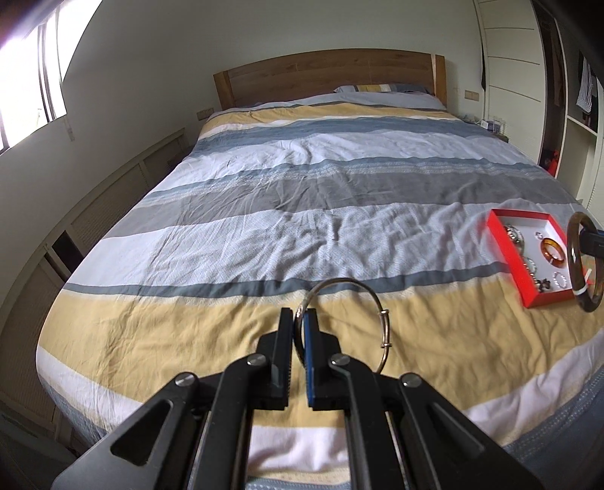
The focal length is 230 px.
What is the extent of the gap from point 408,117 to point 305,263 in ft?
3.981

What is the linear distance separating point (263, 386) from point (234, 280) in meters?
0.284

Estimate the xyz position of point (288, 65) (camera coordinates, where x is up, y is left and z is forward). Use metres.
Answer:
(1.426, 0.082, 1.326)

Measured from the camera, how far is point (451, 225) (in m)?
0.364

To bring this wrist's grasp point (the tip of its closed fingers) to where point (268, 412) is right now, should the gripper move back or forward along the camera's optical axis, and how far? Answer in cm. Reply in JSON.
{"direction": "forward", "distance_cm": 7.3}

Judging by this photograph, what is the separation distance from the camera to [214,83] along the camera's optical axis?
144.5cm

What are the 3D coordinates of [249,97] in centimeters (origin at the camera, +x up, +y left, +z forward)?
(124.5, 39.5, 151.2)

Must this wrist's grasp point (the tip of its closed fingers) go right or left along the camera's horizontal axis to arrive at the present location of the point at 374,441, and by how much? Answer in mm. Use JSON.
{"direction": "right", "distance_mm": 18}

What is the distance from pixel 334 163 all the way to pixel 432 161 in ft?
0.994

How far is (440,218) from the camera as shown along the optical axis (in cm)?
38.0

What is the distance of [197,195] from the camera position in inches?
23.72

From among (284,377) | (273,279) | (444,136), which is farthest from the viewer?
(444,136)

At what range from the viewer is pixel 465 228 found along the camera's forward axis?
0.353 meters

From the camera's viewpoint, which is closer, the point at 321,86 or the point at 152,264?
the point at 152,264

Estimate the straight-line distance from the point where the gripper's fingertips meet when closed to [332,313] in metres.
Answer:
0.157

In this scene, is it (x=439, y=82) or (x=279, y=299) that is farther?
(x=439, y=82)

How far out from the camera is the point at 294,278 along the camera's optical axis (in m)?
0.329

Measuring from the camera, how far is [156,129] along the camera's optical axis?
1.386 m

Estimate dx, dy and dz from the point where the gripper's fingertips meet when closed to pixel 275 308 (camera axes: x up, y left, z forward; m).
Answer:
(-0.036, 0.030, 0.164)

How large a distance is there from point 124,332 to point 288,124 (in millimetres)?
1202

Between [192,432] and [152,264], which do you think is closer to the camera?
[192,432]

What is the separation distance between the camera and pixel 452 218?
1.229ft

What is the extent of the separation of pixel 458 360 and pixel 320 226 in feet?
1.011

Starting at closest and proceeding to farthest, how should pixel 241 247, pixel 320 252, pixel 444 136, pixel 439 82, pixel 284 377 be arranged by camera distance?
pixel 284 377
pixel 320 252
pixel 241 247
pixel 444 136
pixel 439 82

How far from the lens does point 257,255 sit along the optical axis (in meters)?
0.376

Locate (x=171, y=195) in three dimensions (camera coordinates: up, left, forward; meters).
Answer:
(0.191, 0.413, 0.657)

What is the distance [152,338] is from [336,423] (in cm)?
27.7
